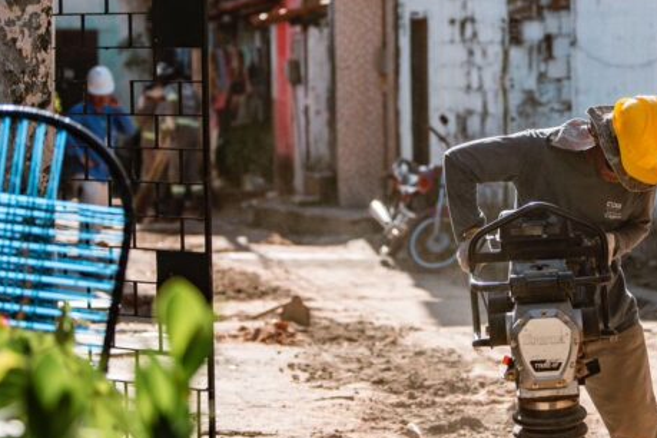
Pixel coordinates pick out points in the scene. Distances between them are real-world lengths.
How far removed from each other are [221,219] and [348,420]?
52.0ft

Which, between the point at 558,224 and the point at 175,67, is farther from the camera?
the point at 175,67

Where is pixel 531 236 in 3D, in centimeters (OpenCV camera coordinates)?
(72, 6, 645)

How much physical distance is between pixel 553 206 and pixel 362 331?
712 cm

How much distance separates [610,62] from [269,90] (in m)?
14.0

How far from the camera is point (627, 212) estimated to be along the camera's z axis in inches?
269

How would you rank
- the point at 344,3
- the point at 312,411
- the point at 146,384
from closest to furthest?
the point at 146,384 < the point at 312,411 < the point at 344,3

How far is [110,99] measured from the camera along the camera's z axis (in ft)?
47.0

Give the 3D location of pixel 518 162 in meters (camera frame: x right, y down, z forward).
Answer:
(0.72, -0.21, 6.81)

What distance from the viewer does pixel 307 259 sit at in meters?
18.9

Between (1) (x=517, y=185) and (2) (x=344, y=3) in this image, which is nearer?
(1) (x=517, y=185)

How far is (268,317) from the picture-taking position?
14105 millimetres

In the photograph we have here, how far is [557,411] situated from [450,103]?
15.5m

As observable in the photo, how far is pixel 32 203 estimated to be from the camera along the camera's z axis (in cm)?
507

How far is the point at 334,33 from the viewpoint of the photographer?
24.9 m

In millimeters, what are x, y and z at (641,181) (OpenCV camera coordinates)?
(1144, -138, 6566)

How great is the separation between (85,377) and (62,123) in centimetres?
230

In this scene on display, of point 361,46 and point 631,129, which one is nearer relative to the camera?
point 631,129

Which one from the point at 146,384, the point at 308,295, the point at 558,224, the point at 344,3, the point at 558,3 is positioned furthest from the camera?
the point at 344,3

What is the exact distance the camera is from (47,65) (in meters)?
7.44

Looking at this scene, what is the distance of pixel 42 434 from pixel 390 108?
2243cm

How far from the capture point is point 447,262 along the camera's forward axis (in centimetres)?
1762

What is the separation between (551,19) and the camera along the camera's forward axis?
19.4 metres
